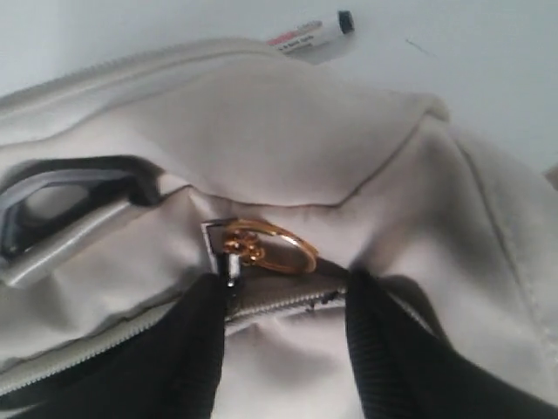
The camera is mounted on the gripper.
shift to point the gripper at the marker:
0.021 m right / 0.070 m up
forward reach from fingertips to the marker:
0.183 m
